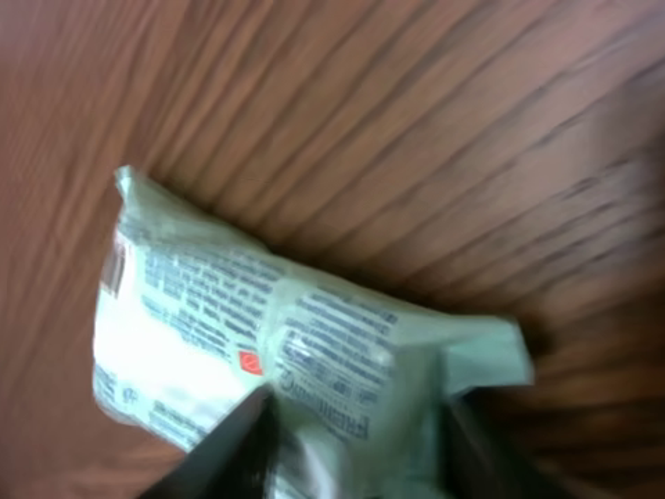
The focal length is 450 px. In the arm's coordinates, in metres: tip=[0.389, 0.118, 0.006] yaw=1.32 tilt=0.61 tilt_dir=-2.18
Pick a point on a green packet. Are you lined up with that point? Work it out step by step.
Green packet: at (225, 319)
Where the gripper would land if it went straight down: (356, 412)
Offset right in the picture ≈ -0.033 m
Offset up in the picture ≈ 0.015 m
Picture right, in the arm's axes = (cos(yaw), sin(yaw)) = (cos(1.32), sin(1.32)) = (0.248, 0.969)
Picture up, in the arm's axes = (-sin(yaw), cos(yaw)) = (-0.969, 0.248)
Move = offset right × picture right + offset up × picture up = -0.033 × (0.248, 0.969) + 0.015 × (-0.969, 0.248) = (-0.023, -0.028) m
New position = tip + move = (0.389, 0.118) + (-0.023, -0.028) = (0.366, 0.090) m
Distance to move = √((-0.023)² + (-0.028)²) = 0.036 m
Lined up (within 0.02 m)? 0.036 ≥ 0.02, so no
